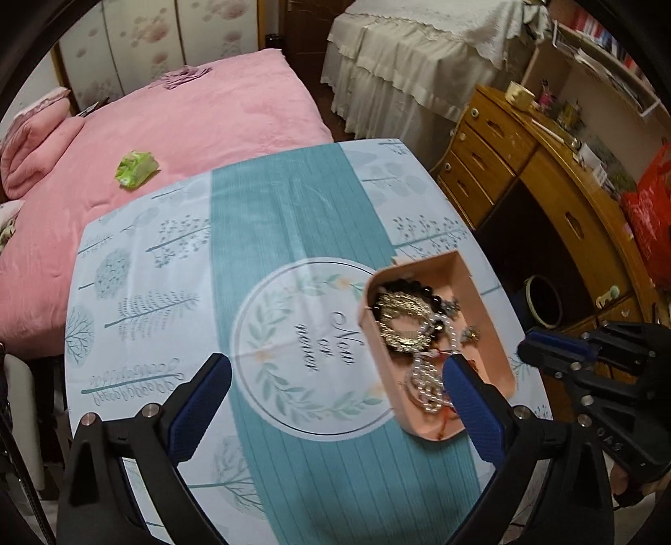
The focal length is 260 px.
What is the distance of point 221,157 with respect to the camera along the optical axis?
57.8cm

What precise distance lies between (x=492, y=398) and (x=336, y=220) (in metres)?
0.301

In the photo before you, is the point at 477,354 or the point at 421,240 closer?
the point at 477,354

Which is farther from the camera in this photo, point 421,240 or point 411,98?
point 411,98

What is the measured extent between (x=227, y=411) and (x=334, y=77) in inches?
90.11

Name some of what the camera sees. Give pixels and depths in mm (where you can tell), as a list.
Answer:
- pink bed (188, 112): 725 mm
- gold chain (399, 308)
- pearl string (427, 377)
- green packet (136, 167): 488 mm

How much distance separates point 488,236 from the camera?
3.135 feet

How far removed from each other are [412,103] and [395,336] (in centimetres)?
107.7

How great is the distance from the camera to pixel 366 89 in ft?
3.700

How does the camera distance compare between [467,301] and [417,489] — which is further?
[467,301]

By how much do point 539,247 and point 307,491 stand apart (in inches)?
48.61

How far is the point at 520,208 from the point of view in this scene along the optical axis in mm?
765

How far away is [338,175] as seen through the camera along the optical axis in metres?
0.382

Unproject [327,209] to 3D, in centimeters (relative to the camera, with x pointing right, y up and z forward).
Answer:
(-0.9, 10.4, 34.9)

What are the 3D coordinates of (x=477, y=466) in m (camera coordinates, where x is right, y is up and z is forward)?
(0.164, -0.208, 0.207)

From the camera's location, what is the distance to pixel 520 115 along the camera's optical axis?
0.517 metres

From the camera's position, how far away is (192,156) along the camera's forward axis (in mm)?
584

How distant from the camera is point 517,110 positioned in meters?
0.539
